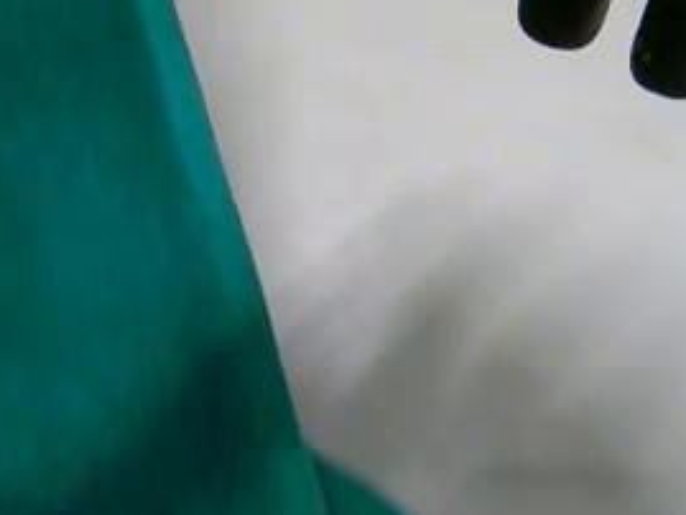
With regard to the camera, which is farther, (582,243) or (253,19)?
(253,19)

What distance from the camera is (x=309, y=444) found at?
21.3 centimetres

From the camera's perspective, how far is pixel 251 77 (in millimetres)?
337

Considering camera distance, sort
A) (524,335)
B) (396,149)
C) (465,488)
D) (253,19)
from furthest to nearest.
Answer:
(253,19) → (396,149) → (524,335) → (465,488)

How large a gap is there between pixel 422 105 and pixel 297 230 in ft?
0.280

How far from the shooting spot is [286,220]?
27.6cm

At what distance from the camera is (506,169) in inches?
12.27

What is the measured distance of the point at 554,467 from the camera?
219mm

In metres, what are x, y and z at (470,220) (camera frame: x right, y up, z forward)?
(0.035, 0.010, 0.288)

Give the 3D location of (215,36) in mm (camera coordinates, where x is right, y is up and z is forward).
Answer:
(-45, 78, 357)

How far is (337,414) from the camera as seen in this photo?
0.728ft

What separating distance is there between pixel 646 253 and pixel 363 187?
81mm

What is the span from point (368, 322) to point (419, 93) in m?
0.120

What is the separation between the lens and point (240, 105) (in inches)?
12.68

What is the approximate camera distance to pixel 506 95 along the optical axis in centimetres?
35.0

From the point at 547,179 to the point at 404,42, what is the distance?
0.091m

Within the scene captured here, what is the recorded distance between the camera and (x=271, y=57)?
350 mm

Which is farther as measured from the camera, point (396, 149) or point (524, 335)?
point (396, 149)

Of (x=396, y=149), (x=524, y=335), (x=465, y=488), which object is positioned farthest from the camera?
(x=396, y=149)

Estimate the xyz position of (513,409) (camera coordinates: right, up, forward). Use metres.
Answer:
(0.039, -0.035, 0.231)

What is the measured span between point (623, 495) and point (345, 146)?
0.459 feet

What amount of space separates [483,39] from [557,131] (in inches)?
2.55
